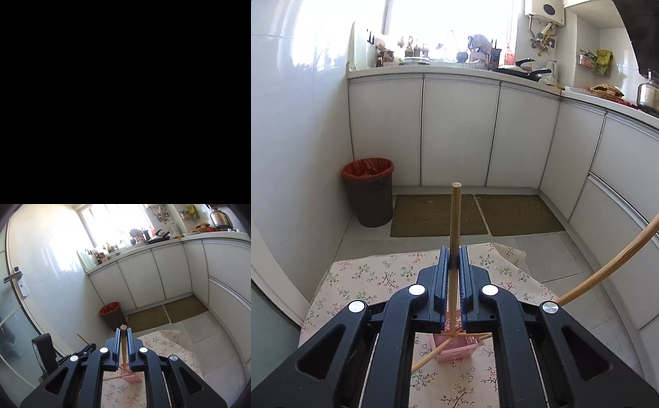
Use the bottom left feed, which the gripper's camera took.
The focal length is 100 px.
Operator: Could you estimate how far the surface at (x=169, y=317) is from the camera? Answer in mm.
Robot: Roughly 1002 mm
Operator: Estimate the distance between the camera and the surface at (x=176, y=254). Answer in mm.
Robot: Roughly 857 mm
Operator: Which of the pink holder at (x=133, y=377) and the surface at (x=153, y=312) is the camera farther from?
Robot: The surface at (x=153, y=312)
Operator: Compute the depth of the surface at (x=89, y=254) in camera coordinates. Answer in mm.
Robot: Roughly 1250 mm
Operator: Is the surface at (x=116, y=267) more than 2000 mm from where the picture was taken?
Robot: No
